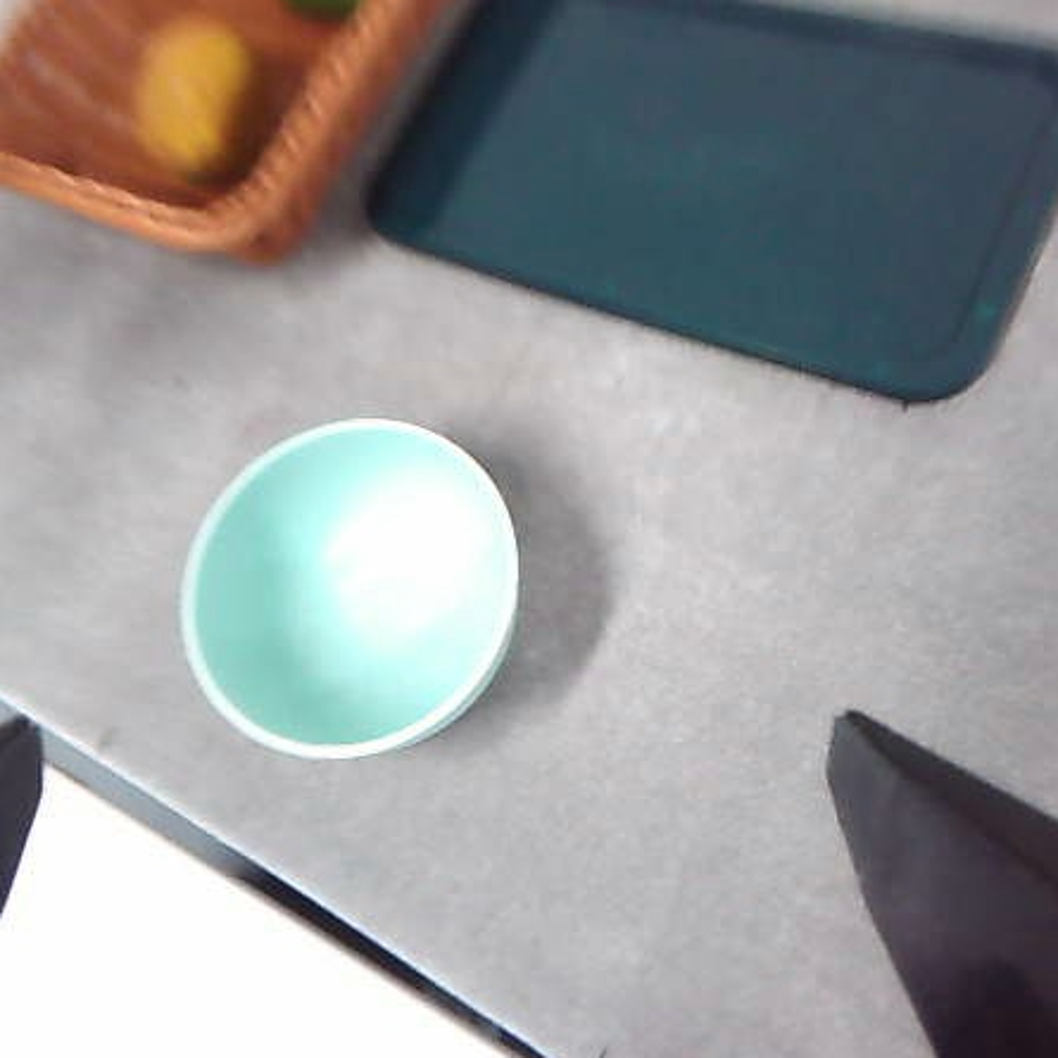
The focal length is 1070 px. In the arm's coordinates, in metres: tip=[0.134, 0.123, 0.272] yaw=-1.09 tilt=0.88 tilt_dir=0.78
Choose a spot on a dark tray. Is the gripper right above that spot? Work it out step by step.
Dark tray: pixel (814, 191)
Going straight down, the gripper lands at: (698, 926)
Error right in the picture ≈ 0.072 m
Error up in the picture ≈ 0.270 m
Picture right, in the arm's axes = (cos(yaw), sin(yaw)) = (cos(-1.09), sin(-1.09)) = (0.462, -0.887)
Picture up, in the arm's axes = (-sin(yaw), cos(yaw)) = (0.887, 0.462)
Move = error right · picture right + error up · picture up = 0.072 · (0.462, -0.887) + 0.270 · (0.887, 0.462) = (0.273, 0.061) m
New position = tip + move = (0.134, 0.123) + (0.273, 0.061) = (0.407, 0.184) m
Distance to move = √(0.273² + 0.061²) = 0.280 m
Lined up (within 0.02 m)? 0.280 ≥ 0.02, so no
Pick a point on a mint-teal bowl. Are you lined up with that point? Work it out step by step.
Mint-teal bowl: pixel (350, 576)
Going straight down, the gripper lands at: (698, 926)
Error right in the picture ≈ -0.122 m
Error up in the picture ≈ 0.130 m
Picture right, in the arm's axes = (cos(yaw), sin(yaw)) = (cos(-1.09), sin(-1.09)) = (0.462, -0.887)
Picture up, in the arm's axes = (-sin(yaw), cos(yaw)) = (0.887, 0.462)
Move = error right · picture right + error up · picture up = -0.122 · (0.462, -0.887) + 0.130 · (0.887, 0.462) = (0.059, 0.168) m
New position = tip + move = (0.134, 0.123) + (0.059, 0.168) = (0.193, 0.291) m
Distance to move = √(0.059² + 0.168²) = 0.178 m
Lined up (within 0.02 m)? 0.178 ≥ 0.02, so no
